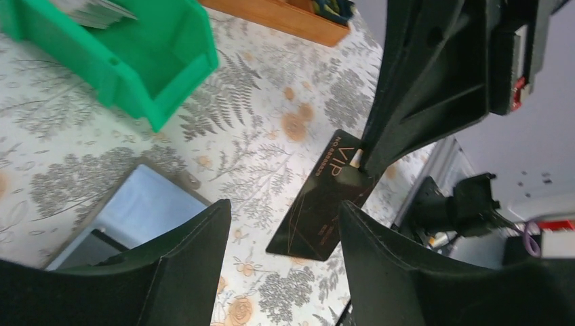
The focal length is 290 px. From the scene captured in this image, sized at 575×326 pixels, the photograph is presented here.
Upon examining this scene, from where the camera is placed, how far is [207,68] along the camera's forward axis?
1.100ft

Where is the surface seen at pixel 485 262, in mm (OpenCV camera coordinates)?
(450, 221, 662)

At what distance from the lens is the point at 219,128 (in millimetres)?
362

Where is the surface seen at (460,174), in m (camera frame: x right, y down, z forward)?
(0.418, 0.020, 0.707)

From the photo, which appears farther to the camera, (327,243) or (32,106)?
(32,106)

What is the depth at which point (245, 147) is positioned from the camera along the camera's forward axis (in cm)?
37.5

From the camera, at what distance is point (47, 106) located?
0.867 ft

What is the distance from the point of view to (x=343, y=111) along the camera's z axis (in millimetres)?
517

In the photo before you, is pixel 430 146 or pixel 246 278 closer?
pixel 246 278

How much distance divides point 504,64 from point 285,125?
303 millimetres

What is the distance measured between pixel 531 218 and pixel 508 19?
1.226 ft

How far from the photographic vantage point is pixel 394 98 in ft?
0.51

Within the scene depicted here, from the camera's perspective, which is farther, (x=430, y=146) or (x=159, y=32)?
(x=430, y=146)

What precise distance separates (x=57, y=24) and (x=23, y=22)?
6.5 cm

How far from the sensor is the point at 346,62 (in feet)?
1.86

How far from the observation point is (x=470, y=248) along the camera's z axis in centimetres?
64.1

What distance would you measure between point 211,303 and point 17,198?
0.23m
